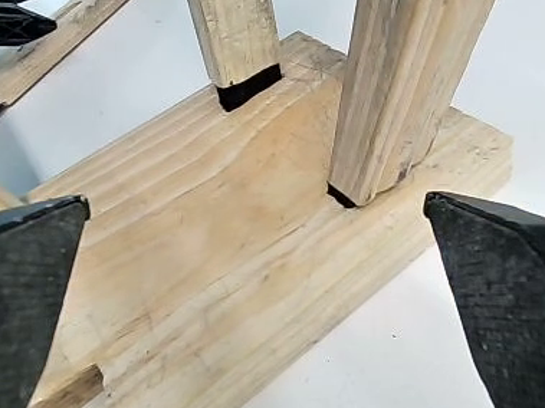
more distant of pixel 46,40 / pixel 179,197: Pixel 46,40.
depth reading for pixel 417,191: 6.9 inches.
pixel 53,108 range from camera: 12.5 inches.
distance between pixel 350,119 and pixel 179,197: 3.6 inches.
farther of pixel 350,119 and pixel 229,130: Pixel 229,130.
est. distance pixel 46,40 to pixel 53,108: 3.0 inches.
